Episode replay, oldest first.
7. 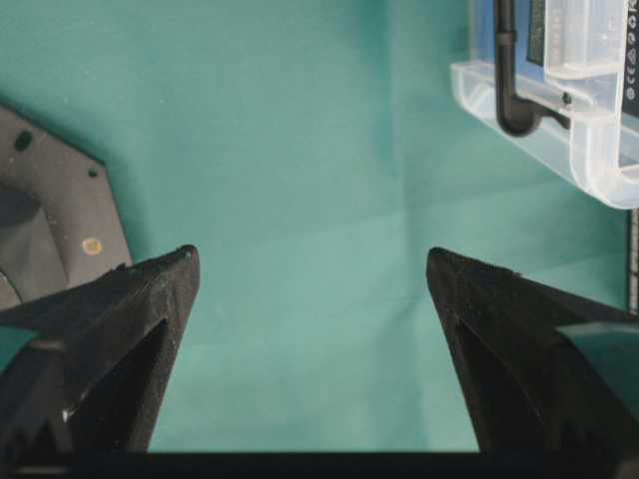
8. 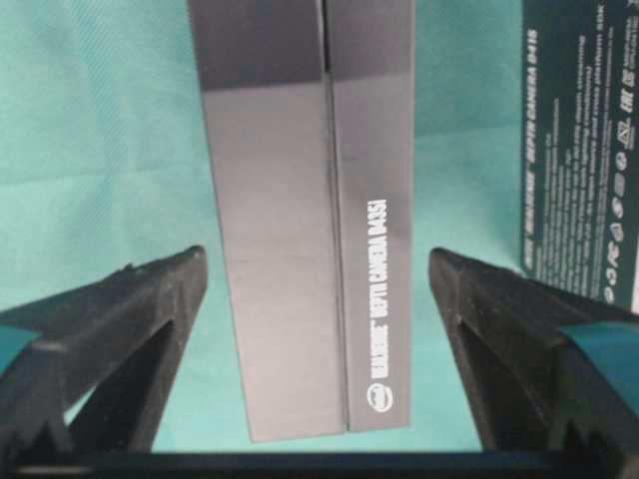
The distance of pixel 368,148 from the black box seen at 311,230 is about 25 mm.
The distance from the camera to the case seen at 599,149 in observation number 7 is 253 mm.
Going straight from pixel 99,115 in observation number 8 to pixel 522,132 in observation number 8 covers 164 mm.
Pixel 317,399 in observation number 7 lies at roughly 482 mm from the camera.
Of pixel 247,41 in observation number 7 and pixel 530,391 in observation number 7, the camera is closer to pixel 530,391 in observation number 7.
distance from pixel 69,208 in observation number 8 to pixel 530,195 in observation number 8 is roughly 183 mm
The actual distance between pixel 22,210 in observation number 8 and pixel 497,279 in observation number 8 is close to 192 mm.
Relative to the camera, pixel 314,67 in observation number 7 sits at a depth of 378 mm.
